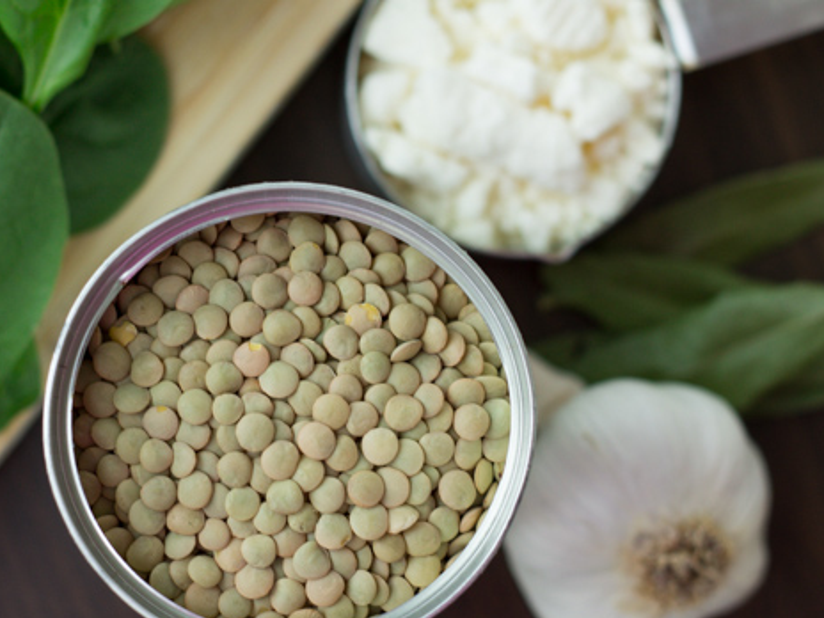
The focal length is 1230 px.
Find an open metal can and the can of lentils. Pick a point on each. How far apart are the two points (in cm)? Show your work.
Open metal can: at (183, 229), depth ≈ 18.9 cm
Can of lentils: at (290, 421), depth ≈ 19.3 cm
Offset across the image ≈ 3.4 cm
Depth offset = 19.3 - 18.9 = 0.4 cm
Straight-line distance = √(offset across the image² + depth offset²) = √(3.4² + 0.4²) = 3.4 cm
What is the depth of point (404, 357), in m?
0.192
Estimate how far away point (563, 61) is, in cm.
23.4
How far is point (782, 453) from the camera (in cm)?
27.5
